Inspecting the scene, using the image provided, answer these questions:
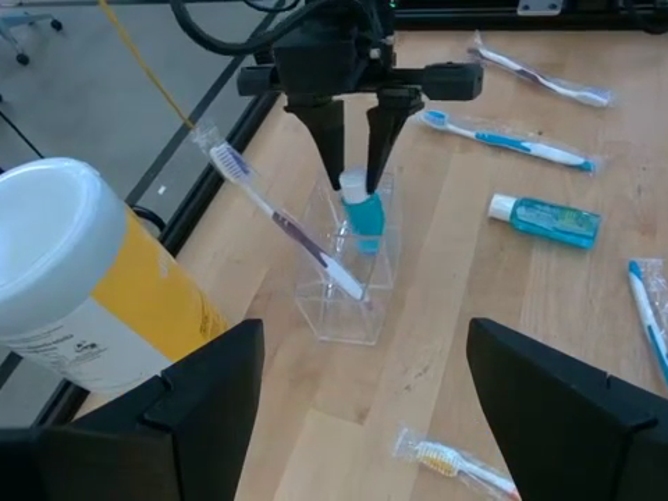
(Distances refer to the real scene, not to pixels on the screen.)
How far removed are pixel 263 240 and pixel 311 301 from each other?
0.096 metres

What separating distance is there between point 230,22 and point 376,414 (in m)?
2.755

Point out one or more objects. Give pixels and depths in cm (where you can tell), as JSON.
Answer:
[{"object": "teal tube", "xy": [363, 219], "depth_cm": 38.8}, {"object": "purple toothbrush", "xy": [280, 219], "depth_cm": 35.1}, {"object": "toothbrushing station", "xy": [347, 272]}]

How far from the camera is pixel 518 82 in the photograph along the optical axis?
20.83 inches

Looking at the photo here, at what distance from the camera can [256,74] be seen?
344 mm

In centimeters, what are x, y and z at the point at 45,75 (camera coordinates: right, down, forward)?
(-179.1, -108.3, 273.2)

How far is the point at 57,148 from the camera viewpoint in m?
2.242

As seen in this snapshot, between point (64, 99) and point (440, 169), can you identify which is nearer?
point (440, 169)

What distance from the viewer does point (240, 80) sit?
0.349m

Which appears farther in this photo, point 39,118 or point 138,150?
point 39,118

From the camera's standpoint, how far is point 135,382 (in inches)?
11.68

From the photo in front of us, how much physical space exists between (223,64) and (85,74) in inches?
37.07

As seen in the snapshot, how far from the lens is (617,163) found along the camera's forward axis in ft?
1.430

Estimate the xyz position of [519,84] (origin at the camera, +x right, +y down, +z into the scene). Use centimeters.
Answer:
(21.5, -19.3, 52.7)

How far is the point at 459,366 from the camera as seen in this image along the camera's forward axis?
354 millimetres

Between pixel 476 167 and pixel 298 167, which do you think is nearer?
pixel 476 167

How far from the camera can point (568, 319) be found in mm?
359

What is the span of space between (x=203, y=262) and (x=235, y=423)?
405 millimetres
